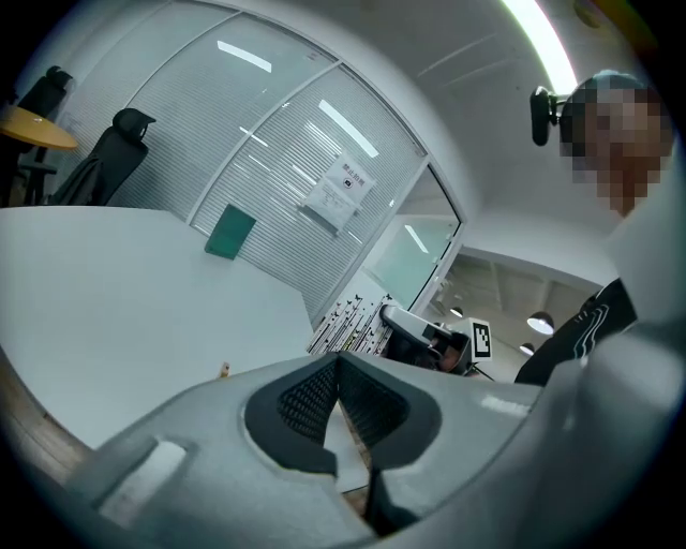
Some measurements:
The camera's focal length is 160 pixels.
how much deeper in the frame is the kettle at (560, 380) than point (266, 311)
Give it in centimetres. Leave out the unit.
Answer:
No kettle in view.
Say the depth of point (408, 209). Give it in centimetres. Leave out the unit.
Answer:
208.3
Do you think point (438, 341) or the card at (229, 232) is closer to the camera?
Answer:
point (438, 341)
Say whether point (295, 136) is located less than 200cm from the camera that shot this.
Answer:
Yes.
